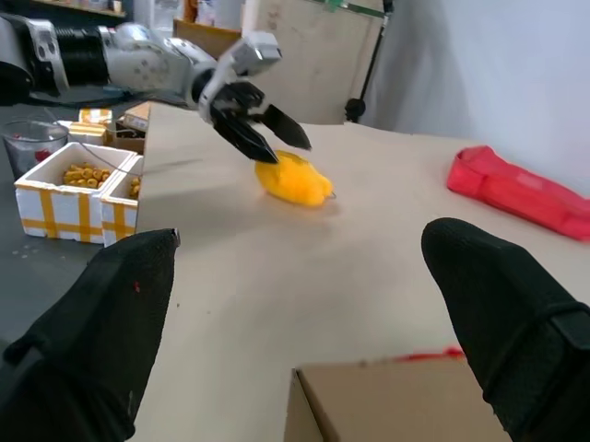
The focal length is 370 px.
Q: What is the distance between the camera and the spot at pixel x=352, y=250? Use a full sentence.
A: The image puts the spot at pixel x=352, y=250 at a depth of 38.9 cm.
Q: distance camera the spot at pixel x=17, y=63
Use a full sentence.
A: Seen from the camera, the spot at pixel x=17, y=63 lies at a depth of 29.9 cm.
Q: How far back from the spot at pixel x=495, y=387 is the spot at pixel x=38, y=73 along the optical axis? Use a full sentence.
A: The distance from the camera to the spot at pixel x=38, y=73 minus the distance to the spot at pixel x=495, y=387 comes out to 24.9 cm.
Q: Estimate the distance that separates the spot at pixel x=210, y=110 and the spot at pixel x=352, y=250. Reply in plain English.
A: Straight-line distance, the spot at pixel x=210, y=110 to the spot at pixel x=352, y=250: 21.4 cm.
